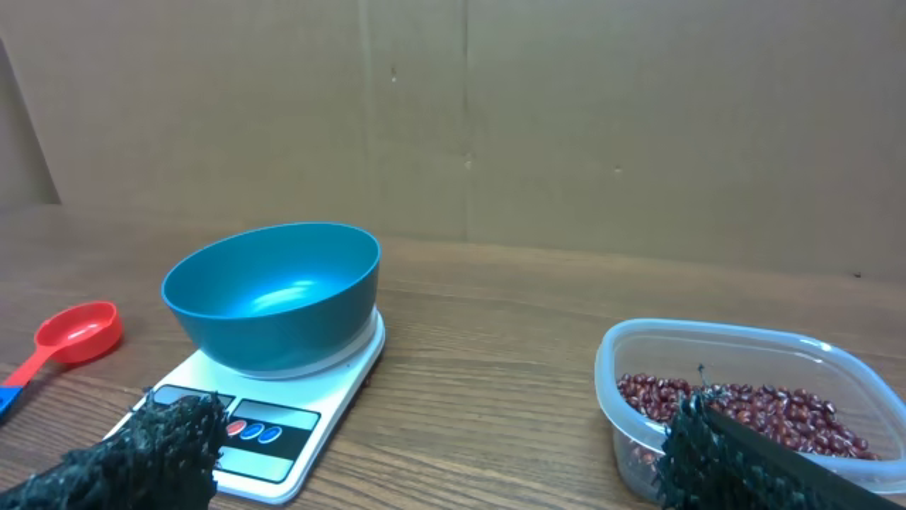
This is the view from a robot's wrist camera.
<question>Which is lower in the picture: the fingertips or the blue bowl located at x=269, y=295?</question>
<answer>The fingertips</answer>
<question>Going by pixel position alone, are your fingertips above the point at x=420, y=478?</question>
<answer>Yes</answer>
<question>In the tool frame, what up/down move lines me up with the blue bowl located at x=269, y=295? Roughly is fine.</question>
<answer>Down: 15 cm</answer>
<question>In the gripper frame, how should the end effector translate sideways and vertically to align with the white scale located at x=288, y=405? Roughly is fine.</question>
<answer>Left: 12 cm, then down: 17 cm</answer>
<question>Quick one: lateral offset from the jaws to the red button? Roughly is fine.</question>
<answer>Left: 15 cm</answer>
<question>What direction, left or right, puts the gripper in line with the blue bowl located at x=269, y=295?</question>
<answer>Left</answer>
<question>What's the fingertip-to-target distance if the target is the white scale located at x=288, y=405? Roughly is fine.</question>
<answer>28 cm</answer>
